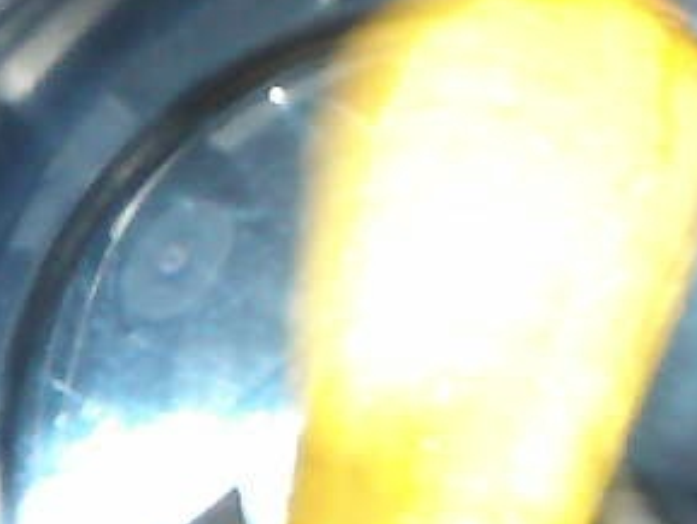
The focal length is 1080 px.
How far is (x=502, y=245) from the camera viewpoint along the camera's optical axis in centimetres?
10.5

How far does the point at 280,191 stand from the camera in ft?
0.528

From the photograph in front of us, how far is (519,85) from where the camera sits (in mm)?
108

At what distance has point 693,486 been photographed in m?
0.168

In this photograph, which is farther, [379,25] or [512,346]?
[379,25]

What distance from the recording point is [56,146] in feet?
0.524

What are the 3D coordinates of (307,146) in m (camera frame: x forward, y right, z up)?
(0.161, -0.006, 0.017)

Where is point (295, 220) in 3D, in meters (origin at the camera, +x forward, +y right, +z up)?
(0.160, -0.008, 0.006)

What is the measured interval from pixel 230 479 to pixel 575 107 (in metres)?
0.078

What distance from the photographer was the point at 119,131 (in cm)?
16.1

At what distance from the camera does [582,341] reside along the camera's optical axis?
10.3cm

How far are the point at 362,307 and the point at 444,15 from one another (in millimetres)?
32

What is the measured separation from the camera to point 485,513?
100 millimetres

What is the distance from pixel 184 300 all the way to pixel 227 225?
13 millimetres

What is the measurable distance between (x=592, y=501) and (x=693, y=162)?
0.035 metres

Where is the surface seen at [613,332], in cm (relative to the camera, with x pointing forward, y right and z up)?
(10.3, 2.5, -0.7)

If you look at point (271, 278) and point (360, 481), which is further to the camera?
point (271, 278)

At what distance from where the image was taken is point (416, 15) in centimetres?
11.4

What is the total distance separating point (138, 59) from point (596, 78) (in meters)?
0.076

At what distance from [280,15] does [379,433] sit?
0.081 m

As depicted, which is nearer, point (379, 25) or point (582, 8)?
point (582, 8)
